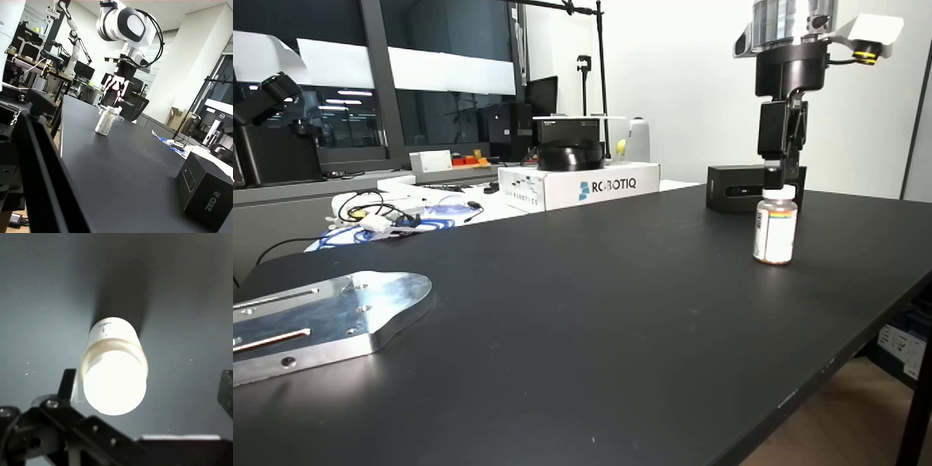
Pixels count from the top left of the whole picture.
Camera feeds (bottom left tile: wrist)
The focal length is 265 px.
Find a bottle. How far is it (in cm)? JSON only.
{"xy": [115, 383], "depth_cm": 17.0}
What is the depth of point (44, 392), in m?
0.296
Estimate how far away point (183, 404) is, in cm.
29.6
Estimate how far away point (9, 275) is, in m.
0.256
